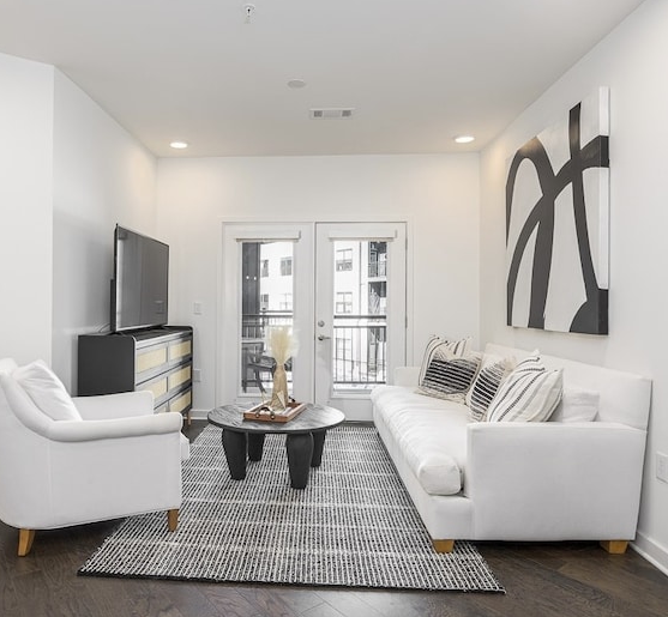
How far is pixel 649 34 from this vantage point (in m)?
2.45

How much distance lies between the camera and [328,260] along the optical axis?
5.09m

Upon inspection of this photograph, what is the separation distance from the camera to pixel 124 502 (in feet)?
7.97

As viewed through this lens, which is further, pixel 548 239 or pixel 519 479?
pixel 548 239

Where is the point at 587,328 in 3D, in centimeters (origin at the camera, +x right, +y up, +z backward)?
(136, -11, -287)

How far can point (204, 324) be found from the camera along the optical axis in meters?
5.13

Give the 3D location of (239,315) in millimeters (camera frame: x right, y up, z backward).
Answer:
(-923, -69, -5166)

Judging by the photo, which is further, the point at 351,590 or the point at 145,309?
the point at 145,309

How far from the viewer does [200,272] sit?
5.13 m

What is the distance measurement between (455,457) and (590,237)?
4.58ft

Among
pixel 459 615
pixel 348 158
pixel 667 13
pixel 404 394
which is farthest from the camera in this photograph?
pixel 348 158

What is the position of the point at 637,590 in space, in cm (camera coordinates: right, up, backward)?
(121, -112, -214)

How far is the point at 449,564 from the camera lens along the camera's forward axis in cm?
230

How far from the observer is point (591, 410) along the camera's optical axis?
2536mm

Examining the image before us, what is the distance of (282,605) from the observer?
2.00 meters

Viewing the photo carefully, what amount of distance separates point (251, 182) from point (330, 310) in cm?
145

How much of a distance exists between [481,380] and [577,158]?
1413 millimetres

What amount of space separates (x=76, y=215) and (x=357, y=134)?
229 cm

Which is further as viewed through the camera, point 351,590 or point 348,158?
point 348,158

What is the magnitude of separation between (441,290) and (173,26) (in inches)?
127

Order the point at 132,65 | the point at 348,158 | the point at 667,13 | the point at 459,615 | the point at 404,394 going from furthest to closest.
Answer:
the point at 348,158 → the point at 404,394 → the point at 132,65 → the point at 667,13 → the point at 459,615

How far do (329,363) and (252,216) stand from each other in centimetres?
160

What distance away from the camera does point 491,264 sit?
4.66 meters
